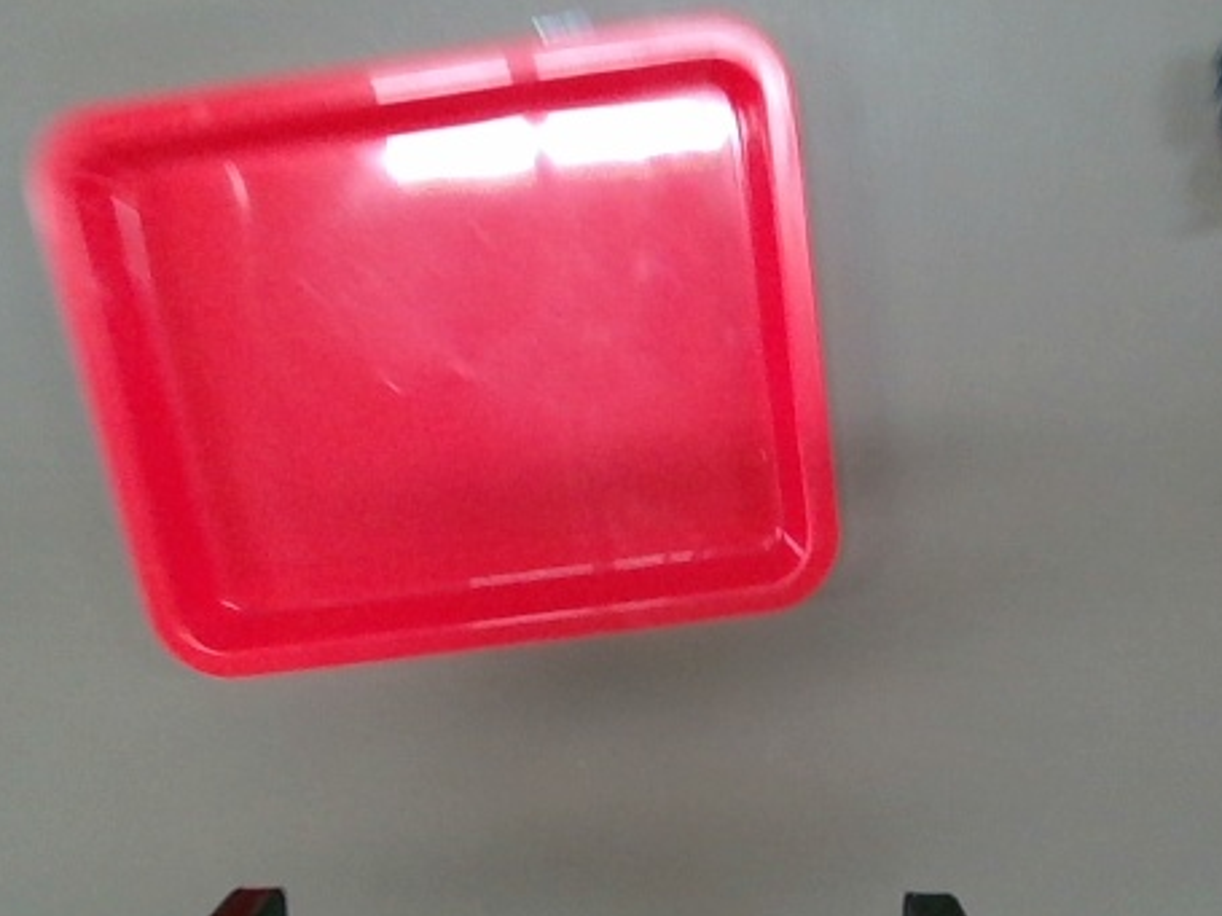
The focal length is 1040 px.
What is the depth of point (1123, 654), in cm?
54.1
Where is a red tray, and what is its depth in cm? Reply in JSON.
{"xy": [441, 347], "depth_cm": 49.6}
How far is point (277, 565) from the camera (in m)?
0.527
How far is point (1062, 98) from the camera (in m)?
0.466
